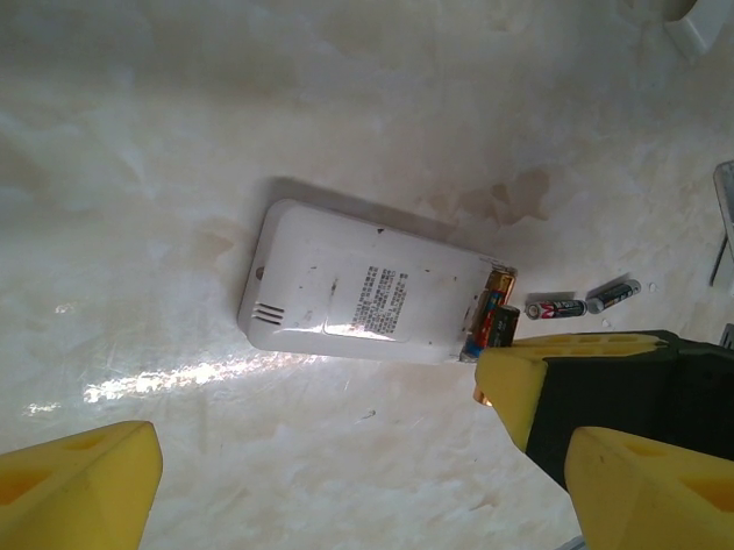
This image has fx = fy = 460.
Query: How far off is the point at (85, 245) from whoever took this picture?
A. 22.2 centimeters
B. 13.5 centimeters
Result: B
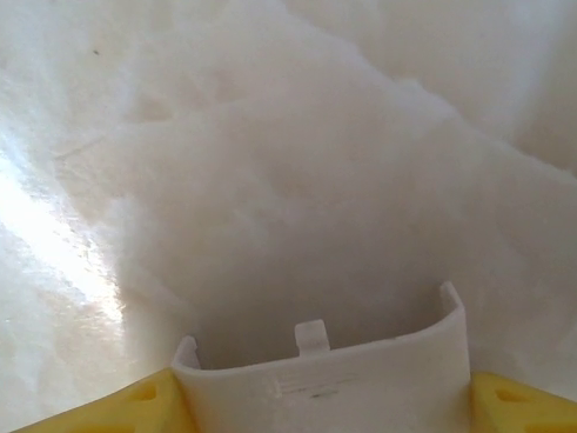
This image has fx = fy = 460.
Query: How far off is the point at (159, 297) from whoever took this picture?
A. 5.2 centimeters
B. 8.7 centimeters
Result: B
